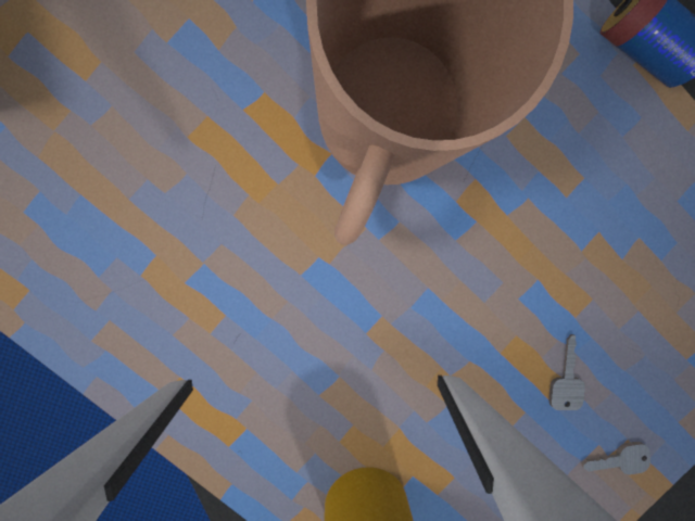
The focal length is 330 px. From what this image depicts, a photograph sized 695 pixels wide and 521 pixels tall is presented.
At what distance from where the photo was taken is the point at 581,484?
21.7 centimetres

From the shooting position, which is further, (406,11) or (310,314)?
(310,314)

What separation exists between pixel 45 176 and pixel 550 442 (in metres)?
0.338

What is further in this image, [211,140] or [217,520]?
[217,520]

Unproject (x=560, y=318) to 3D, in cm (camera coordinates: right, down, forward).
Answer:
(13.1, 3.6, 20.4)

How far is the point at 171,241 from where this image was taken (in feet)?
0.616

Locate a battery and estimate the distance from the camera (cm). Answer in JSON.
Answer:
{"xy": [655, 38], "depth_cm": 16.8}

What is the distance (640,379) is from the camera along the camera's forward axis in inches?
8.30

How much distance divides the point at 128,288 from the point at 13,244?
0.065m

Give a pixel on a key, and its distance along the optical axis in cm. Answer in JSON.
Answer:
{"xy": [567, 383], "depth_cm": 20.6}

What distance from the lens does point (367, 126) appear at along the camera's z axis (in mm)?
101

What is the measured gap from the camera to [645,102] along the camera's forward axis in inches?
7.57

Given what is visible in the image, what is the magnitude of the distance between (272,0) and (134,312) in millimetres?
188

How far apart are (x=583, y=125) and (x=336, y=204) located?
150 mm

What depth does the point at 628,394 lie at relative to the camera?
0.212 m

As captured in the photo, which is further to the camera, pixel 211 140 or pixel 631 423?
pixel 631 423

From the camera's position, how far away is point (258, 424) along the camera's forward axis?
0.663 feet

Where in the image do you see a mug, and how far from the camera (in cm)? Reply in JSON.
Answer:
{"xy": [425, 83], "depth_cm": 18.1}

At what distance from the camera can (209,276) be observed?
7.52 inches

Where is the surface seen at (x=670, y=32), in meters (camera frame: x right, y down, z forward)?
(0.160, -0.113, 0.165)
